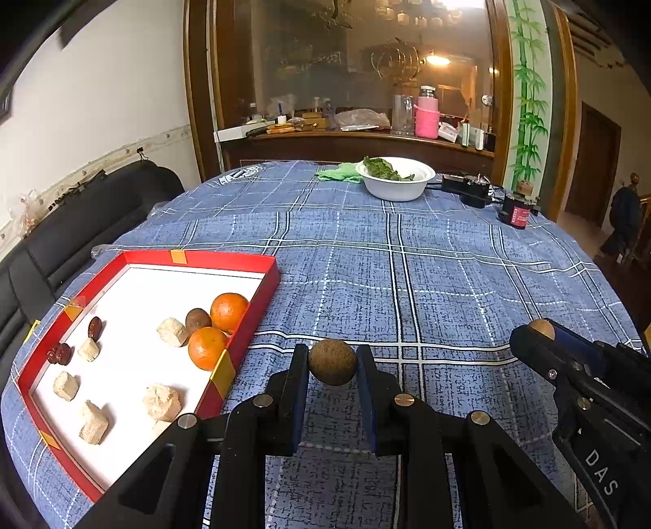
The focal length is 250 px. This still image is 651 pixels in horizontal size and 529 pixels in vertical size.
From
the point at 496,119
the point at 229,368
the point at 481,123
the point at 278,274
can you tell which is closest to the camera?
the point at 229,368

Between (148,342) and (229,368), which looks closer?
(229,368)

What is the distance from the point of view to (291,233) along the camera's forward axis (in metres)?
0.34

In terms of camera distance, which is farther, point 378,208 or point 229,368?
point 378,208

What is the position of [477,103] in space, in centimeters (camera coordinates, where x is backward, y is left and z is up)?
(-59.5, -54.6, 67.3)

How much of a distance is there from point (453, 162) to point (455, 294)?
2.144 ft

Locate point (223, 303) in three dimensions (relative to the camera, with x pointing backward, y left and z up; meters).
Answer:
(-0.184, 0.081, -0.011)

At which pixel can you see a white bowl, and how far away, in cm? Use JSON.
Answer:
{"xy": [397, 189], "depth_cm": 38.9}

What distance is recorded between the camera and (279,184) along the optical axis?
1.695ft

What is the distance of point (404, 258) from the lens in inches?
11.11

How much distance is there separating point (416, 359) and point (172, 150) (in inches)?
66.81

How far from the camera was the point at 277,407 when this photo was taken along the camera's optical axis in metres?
0.07

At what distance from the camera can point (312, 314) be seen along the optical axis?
0.22 metres

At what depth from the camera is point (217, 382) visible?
0.473 ft

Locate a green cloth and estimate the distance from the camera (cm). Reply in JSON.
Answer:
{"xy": [340, 173], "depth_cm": 53.2}

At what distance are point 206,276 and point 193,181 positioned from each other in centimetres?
147.2

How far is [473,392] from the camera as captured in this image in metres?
0.15

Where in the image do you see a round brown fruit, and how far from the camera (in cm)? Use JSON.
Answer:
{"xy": [333, 362], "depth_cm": 10.5}

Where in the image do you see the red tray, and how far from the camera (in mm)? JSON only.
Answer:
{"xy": [267, 281], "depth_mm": 220}

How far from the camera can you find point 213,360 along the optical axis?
15.7 cm

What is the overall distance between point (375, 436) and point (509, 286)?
10.36 inches

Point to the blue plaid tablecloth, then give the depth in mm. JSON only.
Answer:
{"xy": [448, 277], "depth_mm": 252}
